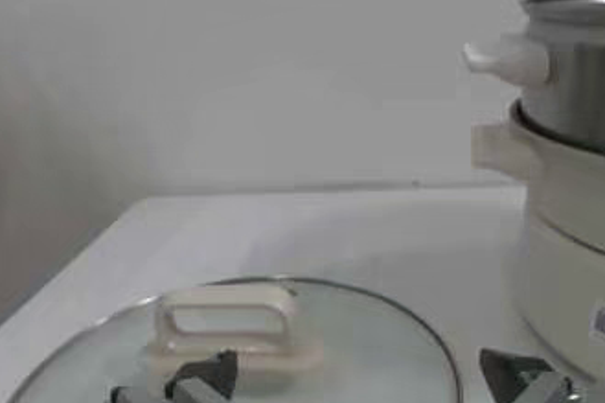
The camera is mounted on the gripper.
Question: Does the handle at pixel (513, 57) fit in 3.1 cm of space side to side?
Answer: no

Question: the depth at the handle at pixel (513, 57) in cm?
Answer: approximately 35.0 cm

